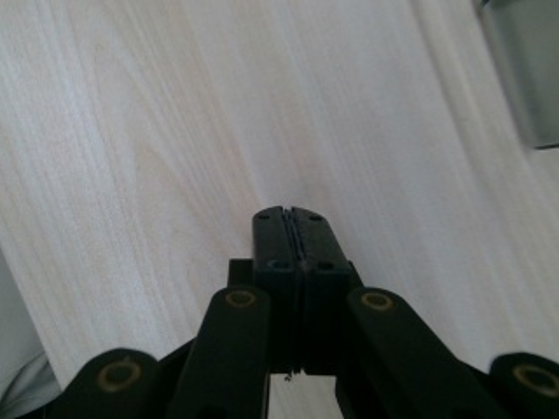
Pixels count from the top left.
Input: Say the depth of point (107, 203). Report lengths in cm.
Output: 15.1
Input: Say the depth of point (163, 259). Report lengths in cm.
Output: 15.4
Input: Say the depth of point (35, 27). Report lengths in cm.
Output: 14.5
